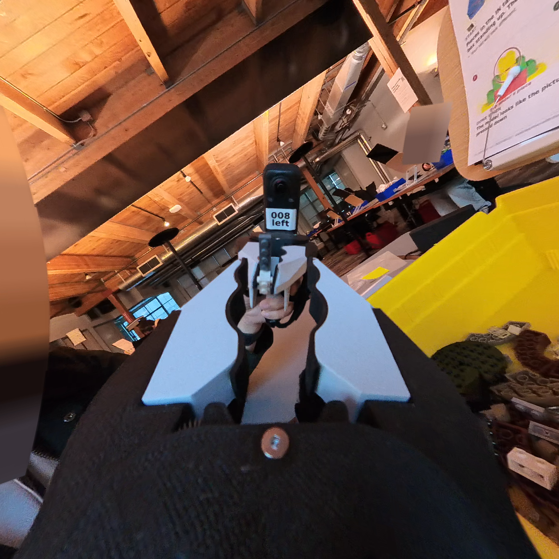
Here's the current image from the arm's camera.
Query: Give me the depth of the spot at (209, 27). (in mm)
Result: 2618 millimeters.
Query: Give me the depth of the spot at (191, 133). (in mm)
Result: 2731 millimeters.
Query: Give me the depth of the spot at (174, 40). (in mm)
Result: 2523 millimeters.
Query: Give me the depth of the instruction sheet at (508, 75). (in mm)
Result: 255 millimeters.
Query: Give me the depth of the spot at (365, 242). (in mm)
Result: 4211 millimeters.
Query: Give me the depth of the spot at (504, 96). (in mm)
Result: 268 millimeters.
